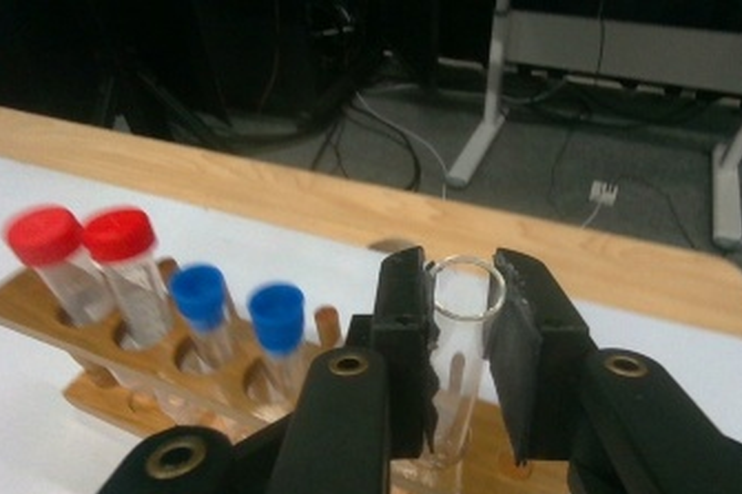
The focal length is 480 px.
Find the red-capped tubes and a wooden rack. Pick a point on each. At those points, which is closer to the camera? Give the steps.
Red-capped tubes: pixel (49, 240), depth ≈ 15.7 cm
Wooden rack: pixel (109, 333), depth ≈ 18.5 cm
Comparison: 15.7 < 18.5
Answer: red-capped tubes
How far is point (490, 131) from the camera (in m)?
1.634
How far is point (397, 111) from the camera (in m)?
1.832
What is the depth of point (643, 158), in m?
1.563
